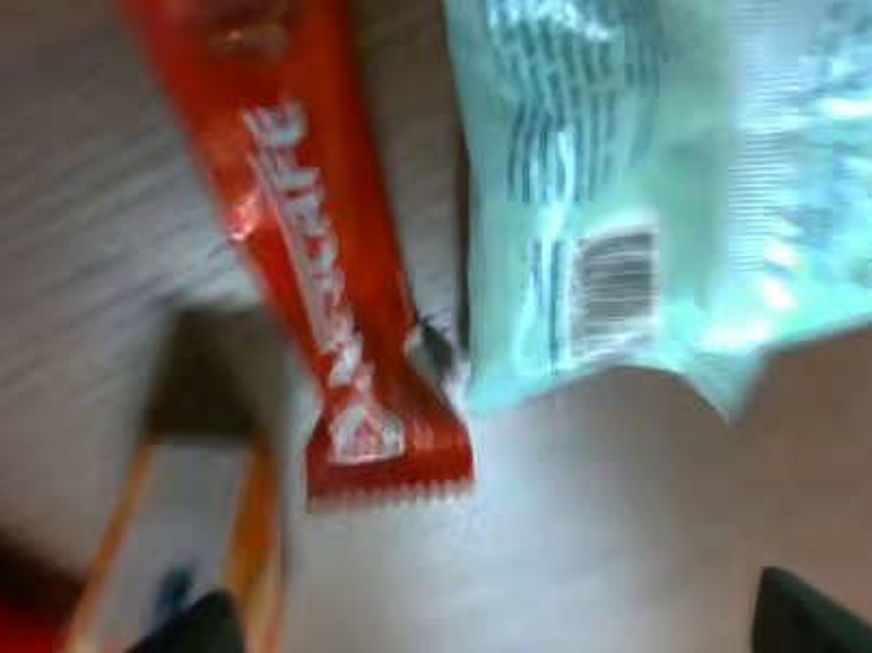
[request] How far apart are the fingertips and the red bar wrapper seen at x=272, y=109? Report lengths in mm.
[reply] 81 mm
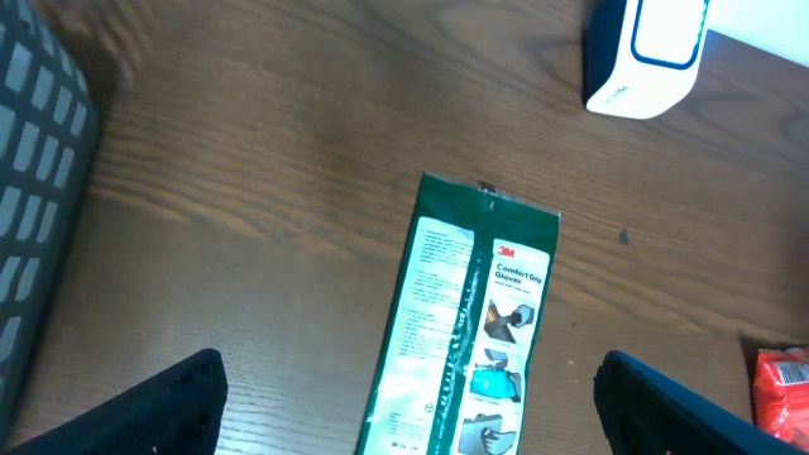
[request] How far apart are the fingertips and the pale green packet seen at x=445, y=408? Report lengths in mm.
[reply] 271 mm
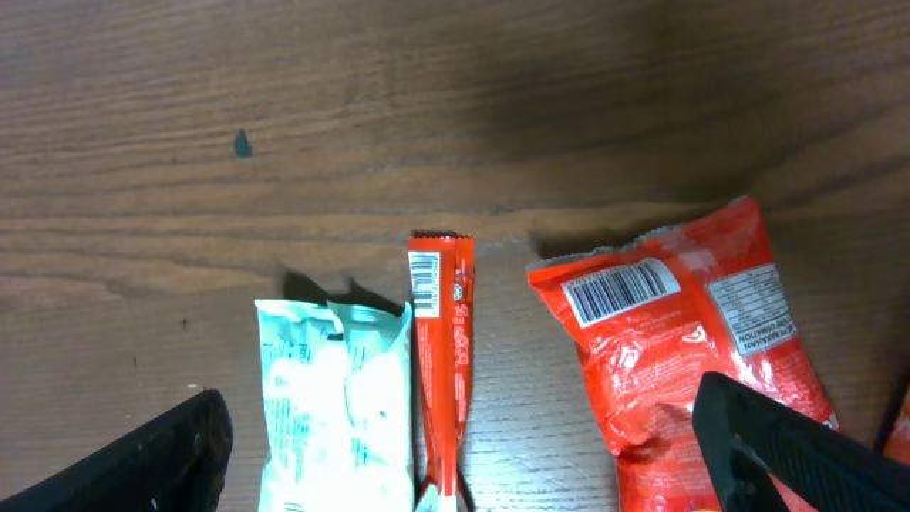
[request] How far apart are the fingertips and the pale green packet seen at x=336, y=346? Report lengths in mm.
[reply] 136 mm
